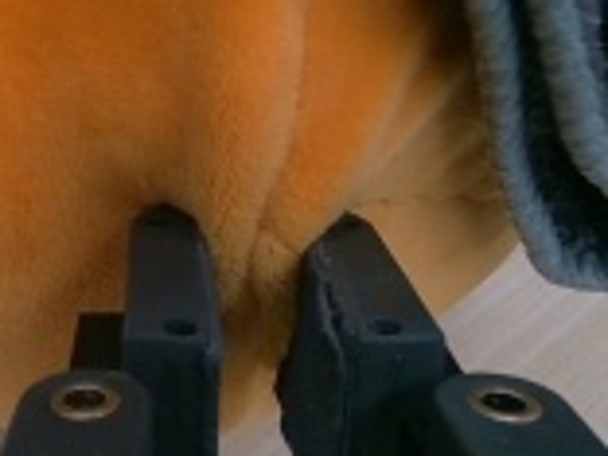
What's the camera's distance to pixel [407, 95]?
3.8 inches.
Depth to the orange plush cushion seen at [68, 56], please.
3.6 inches.
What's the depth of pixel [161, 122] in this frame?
3.6 inches.
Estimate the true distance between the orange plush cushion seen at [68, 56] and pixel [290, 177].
1.1 inches.
